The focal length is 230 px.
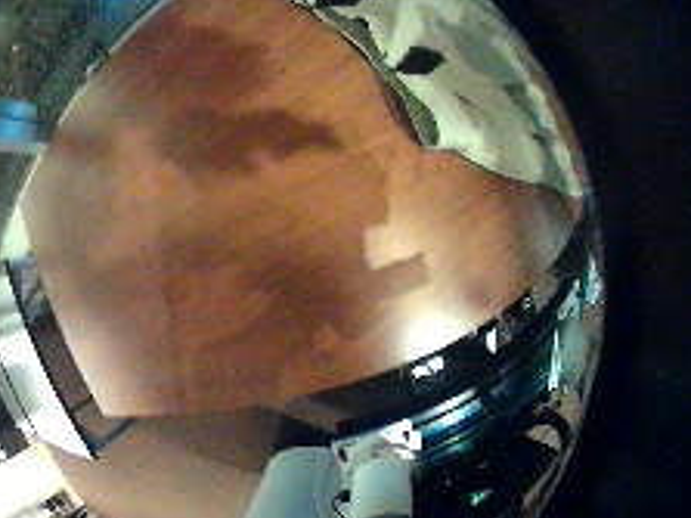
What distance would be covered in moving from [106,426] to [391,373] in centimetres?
217.9

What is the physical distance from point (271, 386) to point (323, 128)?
0.981ft

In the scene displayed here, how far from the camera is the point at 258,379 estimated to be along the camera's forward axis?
0.259 metres

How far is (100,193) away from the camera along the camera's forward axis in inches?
8.26

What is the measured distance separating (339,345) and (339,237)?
0.378ft

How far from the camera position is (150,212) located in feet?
0.737

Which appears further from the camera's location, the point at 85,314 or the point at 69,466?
the point at 69,466

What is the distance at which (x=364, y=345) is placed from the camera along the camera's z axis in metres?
0.265

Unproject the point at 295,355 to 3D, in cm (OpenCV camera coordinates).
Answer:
(-4.9, 10.9, 25.9)

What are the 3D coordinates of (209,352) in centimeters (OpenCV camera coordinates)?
(-16.1, 12.2, 24.9)

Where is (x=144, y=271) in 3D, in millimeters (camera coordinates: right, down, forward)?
(-260, 12, 230)

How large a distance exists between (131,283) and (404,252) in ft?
1.156

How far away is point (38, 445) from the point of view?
22.46 inches

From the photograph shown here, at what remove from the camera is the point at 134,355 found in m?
0.237

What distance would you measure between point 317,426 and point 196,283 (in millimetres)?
1170

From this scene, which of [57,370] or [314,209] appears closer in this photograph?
[314,209]

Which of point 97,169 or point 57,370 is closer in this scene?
point 97,169

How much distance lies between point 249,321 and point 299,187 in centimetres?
15.8

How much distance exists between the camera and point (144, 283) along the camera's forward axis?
0.757ft

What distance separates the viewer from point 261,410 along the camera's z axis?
1.048 metres

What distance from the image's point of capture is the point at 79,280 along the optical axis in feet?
0.696
